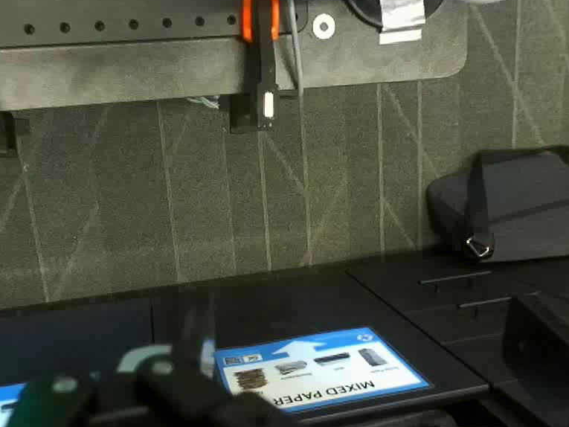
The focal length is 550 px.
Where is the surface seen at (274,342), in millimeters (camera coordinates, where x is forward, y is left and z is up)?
(930, 17, -223)

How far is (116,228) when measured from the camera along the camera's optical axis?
4.164 feet

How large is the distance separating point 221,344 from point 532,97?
3.454 feet

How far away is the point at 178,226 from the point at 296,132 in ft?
1.20

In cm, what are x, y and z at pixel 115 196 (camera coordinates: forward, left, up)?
(125.8, 39.4, 4.1)

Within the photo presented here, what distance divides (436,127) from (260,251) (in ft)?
1.80

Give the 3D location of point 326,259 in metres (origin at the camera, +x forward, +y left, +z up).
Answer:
(1.404, -0.106, -0.120)

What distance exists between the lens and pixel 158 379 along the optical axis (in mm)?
107

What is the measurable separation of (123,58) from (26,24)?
0.225 feet

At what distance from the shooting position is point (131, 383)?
4.39 inches

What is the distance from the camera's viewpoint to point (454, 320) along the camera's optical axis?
0.97m

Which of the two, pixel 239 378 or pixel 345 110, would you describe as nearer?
pixel 239 378

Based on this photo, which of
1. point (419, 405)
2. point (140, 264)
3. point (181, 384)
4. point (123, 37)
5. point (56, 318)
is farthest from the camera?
point (140, 264)

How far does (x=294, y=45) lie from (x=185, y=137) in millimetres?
881

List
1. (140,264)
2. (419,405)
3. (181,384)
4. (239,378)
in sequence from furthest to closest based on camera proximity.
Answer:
(140,264) → (239,378) → (419,405) → (181,384)

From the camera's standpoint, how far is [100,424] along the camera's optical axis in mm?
103

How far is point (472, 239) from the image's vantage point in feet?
4.02

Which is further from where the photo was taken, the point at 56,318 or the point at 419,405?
the point at 56,318

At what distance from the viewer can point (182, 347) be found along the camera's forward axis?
0.12 m

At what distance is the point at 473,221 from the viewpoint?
1.25 meters

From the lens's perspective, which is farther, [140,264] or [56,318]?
[140,264]

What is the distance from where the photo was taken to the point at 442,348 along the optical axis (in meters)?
0.87

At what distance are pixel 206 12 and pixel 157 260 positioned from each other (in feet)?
3.17
